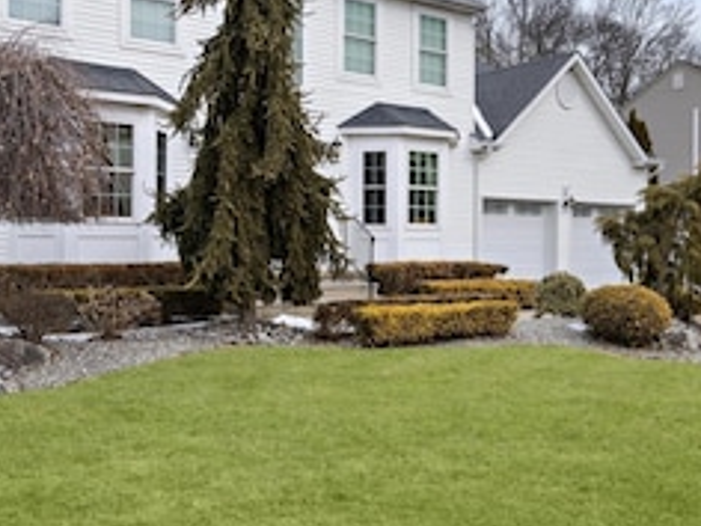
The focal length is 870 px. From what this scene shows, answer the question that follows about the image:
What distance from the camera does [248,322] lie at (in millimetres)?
11686

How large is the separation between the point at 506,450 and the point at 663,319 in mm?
6083

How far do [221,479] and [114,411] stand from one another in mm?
2223

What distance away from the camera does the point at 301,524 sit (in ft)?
16.4

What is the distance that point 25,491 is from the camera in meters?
5.47

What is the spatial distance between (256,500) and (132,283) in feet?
29.0

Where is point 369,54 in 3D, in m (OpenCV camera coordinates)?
(0.39, -4.49, 18.20)

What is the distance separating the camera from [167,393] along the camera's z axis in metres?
8.32

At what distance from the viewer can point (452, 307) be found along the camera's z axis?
38.2ft

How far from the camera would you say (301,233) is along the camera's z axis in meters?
11.7

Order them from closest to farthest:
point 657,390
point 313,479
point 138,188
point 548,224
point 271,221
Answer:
point 313,479 < point 657,390 < point 271,221 < point 138,188 < point 548,224

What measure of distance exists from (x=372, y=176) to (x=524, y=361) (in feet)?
25.8

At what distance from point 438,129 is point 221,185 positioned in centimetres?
774

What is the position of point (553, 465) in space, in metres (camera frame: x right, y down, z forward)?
(1.43, 1.40, 6.32)

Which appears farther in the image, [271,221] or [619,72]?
[619,72]

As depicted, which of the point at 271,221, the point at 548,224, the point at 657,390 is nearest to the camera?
the point at 657,390

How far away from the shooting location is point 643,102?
34706 mm

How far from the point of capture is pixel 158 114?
14226 mm

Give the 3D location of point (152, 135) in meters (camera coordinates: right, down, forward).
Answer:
(-3.33, -2.18, 14.29)

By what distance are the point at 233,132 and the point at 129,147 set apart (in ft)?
11.9

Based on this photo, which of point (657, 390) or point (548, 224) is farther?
point (548, 224)

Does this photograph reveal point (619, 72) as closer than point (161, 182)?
No

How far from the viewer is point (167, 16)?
50.0 ft
